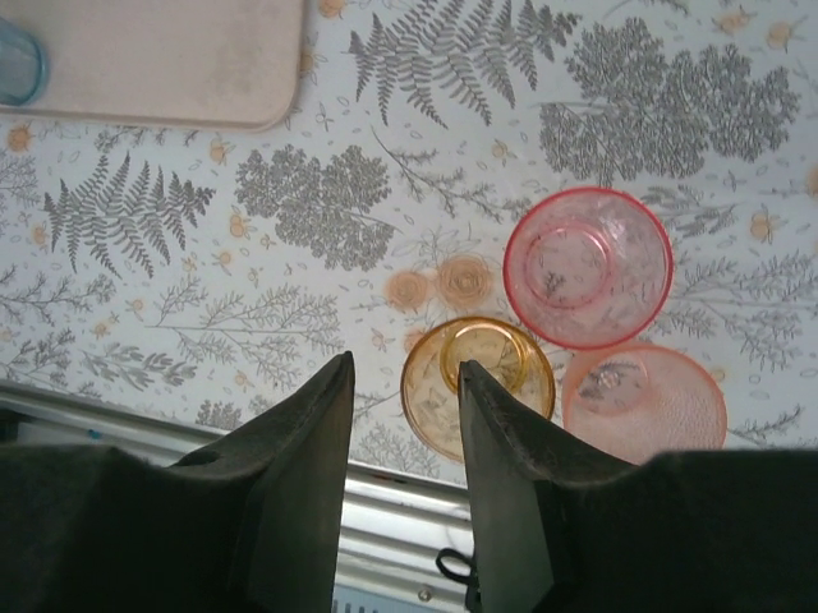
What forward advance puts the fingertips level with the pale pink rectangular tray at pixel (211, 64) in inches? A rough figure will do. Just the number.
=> 12
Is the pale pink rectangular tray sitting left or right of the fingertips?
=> left
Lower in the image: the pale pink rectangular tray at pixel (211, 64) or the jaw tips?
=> the jaw tips
